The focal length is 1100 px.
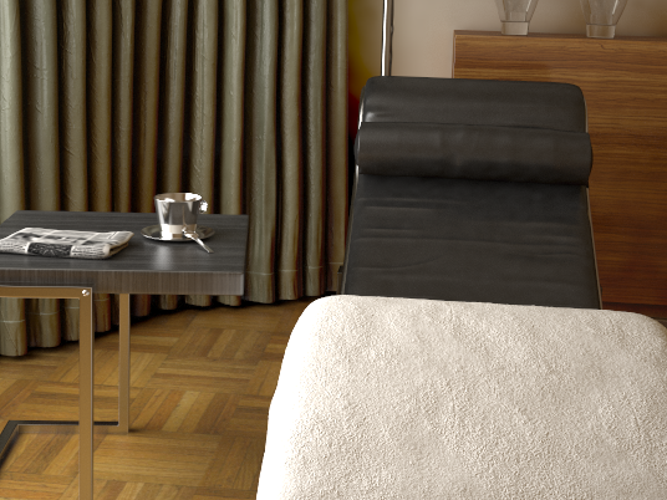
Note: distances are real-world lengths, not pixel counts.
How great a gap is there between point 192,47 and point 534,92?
3.61 ft

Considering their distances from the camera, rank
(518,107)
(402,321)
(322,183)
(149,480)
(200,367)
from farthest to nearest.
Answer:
(322,183), (200,367), (518,107), (149,480), (402,321)

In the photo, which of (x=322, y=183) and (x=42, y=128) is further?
(x=322, y=183)

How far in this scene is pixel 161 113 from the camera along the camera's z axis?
3318mm

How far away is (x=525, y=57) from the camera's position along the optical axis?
130 inches

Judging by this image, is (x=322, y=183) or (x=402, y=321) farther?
(x=322, y=183)

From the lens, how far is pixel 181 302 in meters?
3.60

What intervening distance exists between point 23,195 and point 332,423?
5.34ft

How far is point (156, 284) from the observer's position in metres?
1.99

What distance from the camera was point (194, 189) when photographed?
11.2 ft

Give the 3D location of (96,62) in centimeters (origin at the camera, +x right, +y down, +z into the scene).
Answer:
(-66, -52, 304)

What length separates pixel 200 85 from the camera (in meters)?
3.33

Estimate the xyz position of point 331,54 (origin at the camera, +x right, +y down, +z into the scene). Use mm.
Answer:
(-6, -641, 3554)

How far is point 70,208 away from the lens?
10.0 ft

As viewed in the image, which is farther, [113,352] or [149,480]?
[113,352]

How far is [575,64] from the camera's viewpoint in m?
3.30

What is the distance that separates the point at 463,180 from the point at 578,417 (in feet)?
3.98

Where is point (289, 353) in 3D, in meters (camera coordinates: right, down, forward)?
(-0.07, 0.16, 1.74)

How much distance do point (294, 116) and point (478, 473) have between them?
213 cm

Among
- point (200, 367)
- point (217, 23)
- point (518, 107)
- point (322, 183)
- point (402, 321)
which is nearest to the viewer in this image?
point (402, 321)

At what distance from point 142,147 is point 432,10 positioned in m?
1.15

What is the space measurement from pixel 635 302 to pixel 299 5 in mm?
1398

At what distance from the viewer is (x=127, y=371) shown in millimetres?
2545
